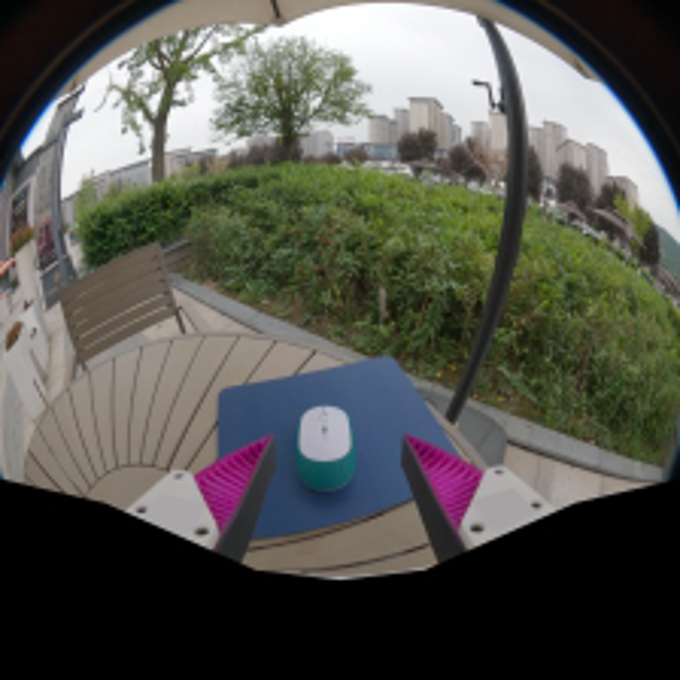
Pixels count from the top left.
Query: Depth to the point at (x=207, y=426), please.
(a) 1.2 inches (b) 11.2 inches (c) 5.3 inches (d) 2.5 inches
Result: b
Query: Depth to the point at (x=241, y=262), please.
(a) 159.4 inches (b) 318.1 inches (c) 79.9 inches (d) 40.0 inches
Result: c
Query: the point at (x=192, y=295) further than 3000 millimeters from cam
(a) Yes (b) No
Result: b
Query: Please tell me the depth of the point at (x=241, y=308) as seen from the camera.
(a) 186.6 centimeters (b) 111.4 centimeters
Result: a
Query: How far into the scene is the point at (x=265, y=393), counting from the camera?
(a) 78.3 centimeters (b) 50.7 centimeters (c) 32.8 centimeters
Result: c
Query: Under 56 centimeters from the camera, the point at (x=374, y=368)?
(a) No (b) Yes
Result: b
